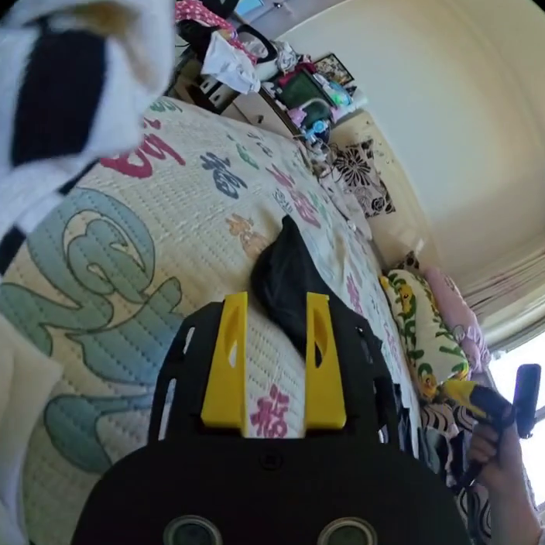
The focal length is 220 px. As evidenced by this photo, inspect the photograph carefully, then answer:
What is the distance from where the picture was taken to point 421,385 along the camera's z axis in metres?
1.308

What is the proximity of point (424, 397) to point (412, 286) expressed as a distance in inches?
38.29

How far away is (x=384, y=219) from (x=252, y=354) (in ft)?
8.294

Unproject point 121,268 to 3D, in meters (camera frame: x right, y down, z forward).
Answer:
(-0.125, -0.006, 0.155)

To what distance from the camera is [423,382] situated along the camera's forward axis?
1.290m

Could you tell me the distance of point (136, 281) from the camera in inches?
6.39

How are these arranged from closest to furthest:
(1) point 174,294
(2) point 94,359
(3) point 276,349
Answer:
(2) point 94,359, (1) point 174,294, (3) point 276,349

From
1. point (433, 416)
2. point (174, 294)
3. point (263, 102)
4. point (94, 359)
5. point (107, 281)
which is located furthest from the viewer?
point (263, 102)

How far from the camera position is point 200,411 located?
60 mm

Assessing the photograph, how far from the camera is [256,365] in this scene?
0.223 metres

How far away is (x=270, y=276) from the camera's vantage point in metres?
0.299

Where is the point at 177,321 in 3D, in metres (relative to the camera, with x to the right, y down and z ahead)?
(-0.083, 0.042, 0.177)

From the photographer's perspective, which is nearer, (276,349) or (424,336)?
(276,349)

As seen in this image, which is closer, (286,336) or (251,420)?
(251,420)

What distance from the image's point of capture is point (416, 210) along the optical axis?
2.240 meters

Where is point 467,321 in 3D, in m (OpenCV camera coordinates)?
(1.626, 0.372, 1.336)

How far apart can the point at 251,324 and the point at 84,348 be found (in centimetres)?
17.2

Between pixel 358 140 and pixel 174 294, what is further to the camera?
pixel 358 140

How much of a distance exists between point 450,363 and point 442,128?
8.428 feet

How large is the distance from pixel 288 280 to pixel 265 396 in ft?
0.582

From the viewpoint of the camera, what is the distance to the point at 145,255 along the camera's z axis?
0.592 ft

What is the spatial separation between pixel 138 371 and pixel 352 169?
2227 millimetres

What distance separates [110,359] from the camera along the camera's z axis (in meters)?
0.118
